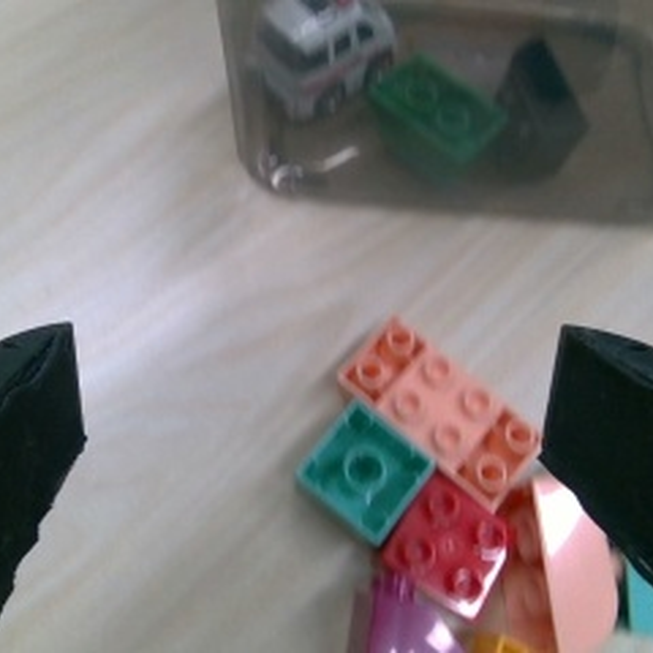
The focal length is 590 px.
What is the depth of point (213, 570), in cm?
19.1
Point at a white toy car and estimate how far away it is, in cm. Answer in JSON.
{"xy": [319, 47], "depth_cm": 23.1}
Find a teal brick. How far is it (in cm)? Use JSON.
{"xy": [360, 472], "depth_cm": 18.7}
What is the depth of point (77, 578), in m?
0.19
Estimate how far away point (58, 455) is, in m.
0.09
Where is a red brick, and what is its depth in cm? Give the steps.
Pixel: (442, 540)
Edge pixels: (402, 515), (497, 575)
Size in pixels = sqrt((497 - 402)^2 + (575 - 515)^2) = 112 px
Real size: about 3.2 cm
Depth = focal length * real size / size in pixels = 590 * 3.2 / 112 = 16.9 cm
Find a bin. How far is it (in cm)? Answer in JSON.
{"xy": [638, 151], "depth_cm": 25.5}
